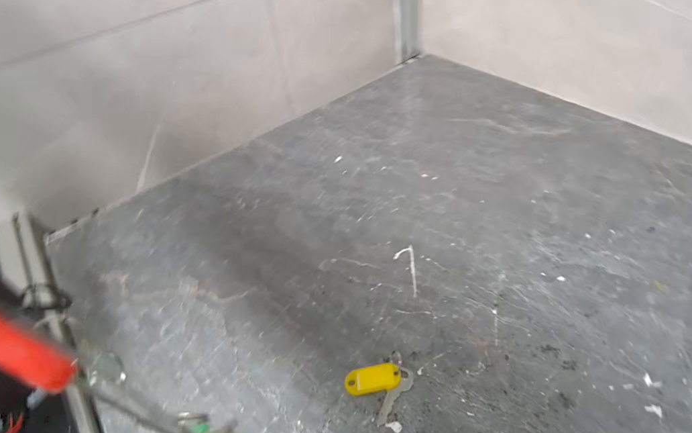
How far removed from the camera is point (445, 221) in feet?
1.715

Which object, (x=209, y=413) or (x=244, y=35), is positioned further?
(x=244, y=35)

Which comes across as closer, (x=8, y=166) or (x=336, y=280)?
(x=336, y=280)

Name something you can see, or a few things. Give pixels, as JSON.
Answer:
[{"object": "keyring", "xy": [374, 380]}]

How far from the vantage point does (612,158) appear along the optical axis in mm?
569

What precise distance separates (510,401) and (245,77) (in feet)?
2.053

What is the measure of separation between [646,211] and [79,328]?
0.623 metres

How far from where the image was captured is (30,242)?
59.6cm

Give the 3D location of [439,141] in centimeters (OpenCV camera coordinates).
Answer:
(13.4, -9.9, 65.1)

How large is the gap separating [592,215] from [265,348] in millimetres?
378

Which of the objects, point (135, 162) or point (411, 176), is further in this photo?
point (135, 162)

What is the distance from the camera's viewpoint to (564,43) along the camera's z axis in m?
0.680

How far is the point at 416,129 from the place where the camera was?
2.248 ft

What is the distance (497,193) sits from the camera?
0.549 m

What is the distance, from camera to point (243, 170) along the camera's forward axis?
26.09 inches

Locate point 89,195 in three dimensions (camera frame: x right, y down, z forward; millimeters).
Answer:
(-389, -29, 695)

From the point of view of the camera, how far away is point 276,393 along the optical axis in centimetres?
38.7

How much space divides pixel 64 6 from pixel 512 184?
23.78 inches
